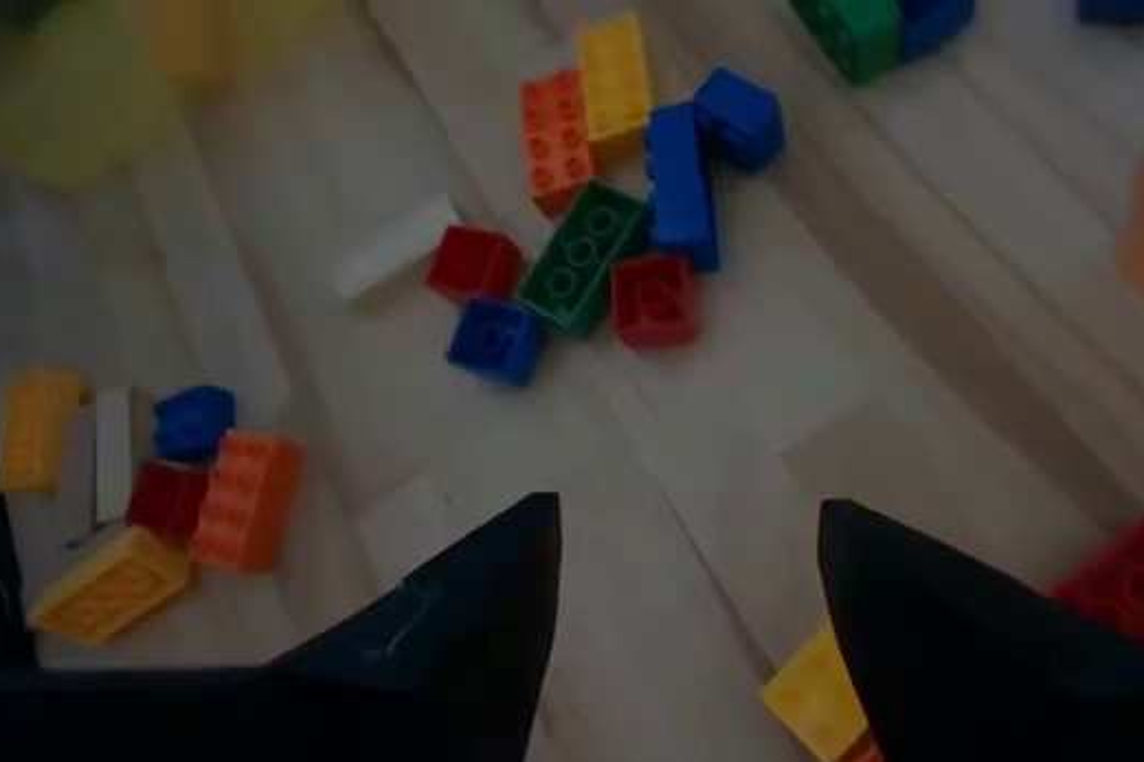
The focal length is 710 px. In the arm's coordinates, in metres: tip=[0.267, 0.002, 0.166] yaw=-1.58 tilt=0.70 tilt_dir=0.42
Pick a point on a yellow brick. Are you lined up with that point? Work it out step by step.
Yellow brick: pixel (811, 692)
Where the gripper would land if lowered straight down: (813, 561)
Error right in the image ≈ -0.002 m
Error up in the image ≈ -0.044 m
Image right, in the arm's axes = (cos(yaw), sin(yaw)) = (cos(-1.58), sin(-1.58)) = (-0.009, -1.000)
Image up, in the arm's axes = (-sin(yaw), cos(yaw)) = (1.000, -0.009)
Move = error right · image right + error up · image up = -0.002 · (-0.009, -1.000) + (-0.044) · (1.000, -0.009) = (-0.044, 0.002) m
Target = tip + move = (0.267, 0.002) + (-0.044, 0.002) = (0.223, 0.004) m
Length of the move = √((-0.044)² + 0.002²) = 0.044 m
Lined up (within 0.02 m)? 0.044 ≥ 0.02, so no
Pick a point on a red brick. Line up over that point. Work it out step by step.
Red brick: pixel (1138, 583)
Where the gripper would land if lowered straight down: (813, 561)
Error right in the image ≈ 0.101 m
Error up in the image ≈ -0.009 m
Image right, in the arm's axes = (cos(yaw), sin(yaw)) = (cos(-1.58), sin(-1.58)) = (-0.009, -1.000)
Image up, in the arm's axes = (-sin(yaw), cos(yaw)) = (1.000, -0.009)
Move = error right · image right + error up · image up = 0.101 · (-0.009, -1.000) + (-0.009) · (1.000, -0.009) = (-0.010, -0.101) m
Target = tip + move = (0.267, 0.002) + (-0.010, -0.101) = (0.257, -0.099) m
Length of the move = √((-0.010)² + (-0.101)²) = 0.101 m
Lined up already (within 0.02 m)? 0.101 ≥ 0.02, so no
